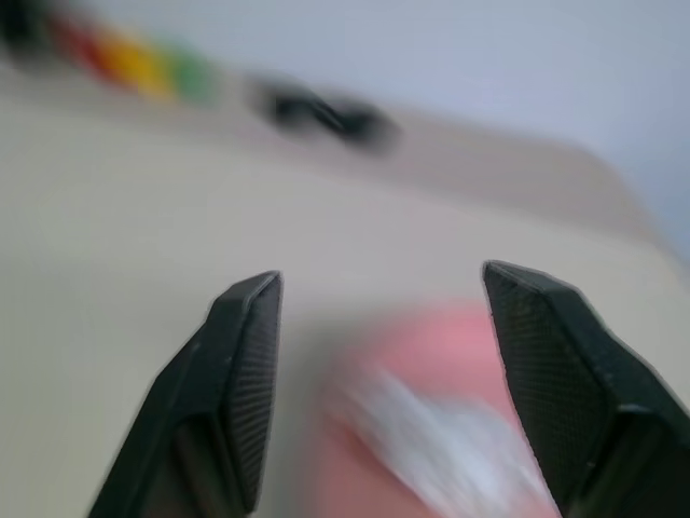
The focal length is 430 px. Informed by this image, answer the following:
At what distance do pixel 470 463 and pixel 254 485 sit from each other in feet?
0.525

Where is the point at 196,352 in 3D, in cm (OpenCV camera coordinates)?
(-2.3, 1.5, 6.6)

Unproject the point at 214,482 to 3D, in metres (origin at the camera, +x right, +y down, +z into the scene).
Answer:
(-0.019, 0.034, 0.063)

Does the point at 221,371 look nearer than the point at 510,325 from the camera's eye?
Yes

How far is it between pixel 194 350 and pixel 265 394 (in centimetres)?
1.7

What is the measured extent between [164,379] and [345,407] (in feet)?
0.538

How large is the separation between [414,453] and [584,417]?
151mm

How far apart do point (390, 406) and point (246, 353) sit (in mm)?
156

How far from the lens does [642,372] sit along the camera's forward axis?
0.061 meters

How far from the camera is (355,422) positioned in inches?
8.29

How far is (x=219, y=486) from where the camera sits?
6.4 cm

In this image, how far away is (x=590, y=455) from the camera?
62mm

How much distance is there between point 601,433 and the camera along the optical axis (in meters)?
0.060

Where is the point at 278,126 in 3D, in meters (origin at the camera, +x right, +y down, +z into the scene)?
(-0.069, -0.148, 0.477)

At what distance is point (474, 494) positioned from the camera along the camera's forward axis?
0.627 feet

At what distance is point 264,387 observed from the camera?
0.077 metres

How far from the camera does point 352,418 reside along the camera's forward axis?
0.212 meters

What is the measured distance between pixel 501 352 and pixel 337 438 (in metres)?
0.133

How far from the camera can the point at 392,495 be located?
0.608 ft
